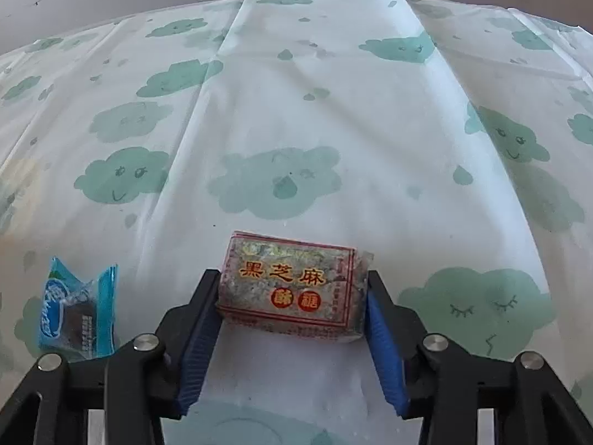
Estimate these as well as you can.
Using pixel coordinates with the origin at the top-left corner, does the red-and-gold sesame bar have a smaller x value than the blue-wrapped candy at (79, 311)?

no

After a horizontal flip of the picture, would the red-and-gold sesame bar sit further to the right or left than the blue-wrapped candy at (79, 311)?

left

